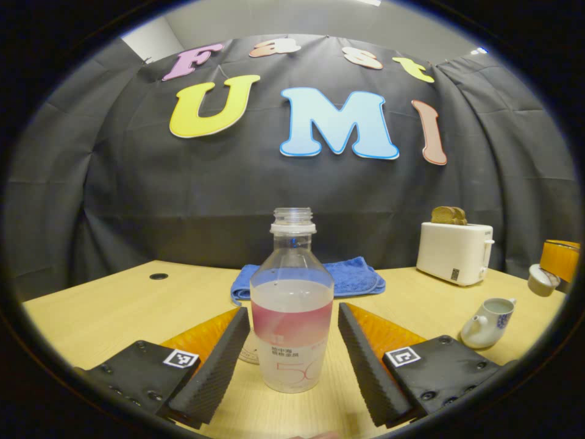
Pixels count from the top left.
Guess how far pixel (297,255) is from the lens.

about 13.9cm

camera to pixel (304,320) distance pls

about 11.8cm

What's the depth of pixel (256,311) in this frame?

about 12.9cm

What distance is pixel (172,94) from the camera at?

about 53.6cm

